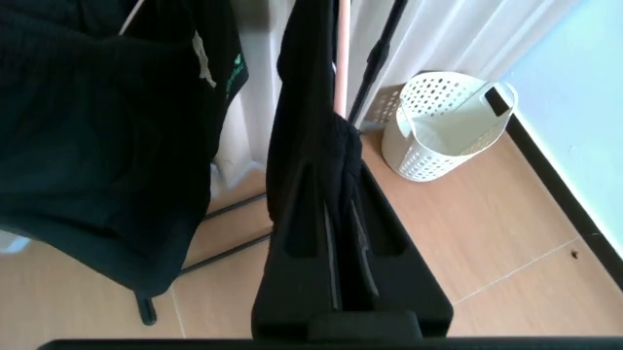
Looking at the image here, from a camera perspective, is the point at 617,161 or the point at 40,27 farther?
the point at 617,161

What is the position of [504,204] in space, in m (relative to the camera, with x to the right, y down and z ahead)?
(0.910, 0.131, 1.453)

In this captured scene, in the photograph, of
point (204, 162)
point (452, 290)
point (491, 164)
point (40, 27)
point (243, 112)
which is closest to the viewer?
point (40, 27)

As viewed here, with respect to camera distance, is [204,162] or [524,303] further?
[524,303]

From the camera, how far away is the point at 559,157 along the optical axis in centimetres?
141.2

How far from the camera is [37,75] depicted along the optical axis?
0.240 metres

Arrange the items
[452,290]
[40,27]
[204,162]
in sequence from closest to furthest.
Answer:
[40,27] → [204,162] → [452,290]

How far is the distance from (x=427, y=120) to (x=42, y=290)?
174.6 cm

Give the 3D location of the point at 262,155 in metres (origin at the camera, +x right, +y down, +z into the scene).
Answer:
(-0.190, -0.088, 1.311)

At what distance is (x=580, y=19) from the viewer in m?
1.167

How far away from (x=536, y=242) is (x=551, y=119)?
0.554 m

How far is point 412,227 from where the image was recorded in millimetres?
1365

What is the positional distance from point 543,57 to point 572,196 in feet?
2.059

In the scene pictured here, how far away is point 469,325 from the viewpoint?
4.028 ft

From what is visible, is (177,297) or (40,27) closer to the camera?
(40,27)

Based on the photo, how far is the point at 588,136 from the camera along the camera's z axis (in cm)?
127.1

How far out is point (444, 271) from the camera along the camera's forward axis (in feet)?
4.269

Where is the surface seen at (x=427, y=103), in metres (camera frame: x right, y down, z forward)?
(0.544, -0.333, 1.437)

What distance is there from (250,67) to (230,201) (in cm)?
68.2

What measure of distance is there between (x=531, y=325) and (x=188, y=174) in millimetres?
1438

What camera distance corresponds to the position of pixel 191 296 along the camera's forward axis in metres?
1.184

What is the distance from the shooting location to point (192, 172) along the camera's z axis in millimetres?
533

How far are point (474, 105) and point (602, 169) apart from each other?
557mm
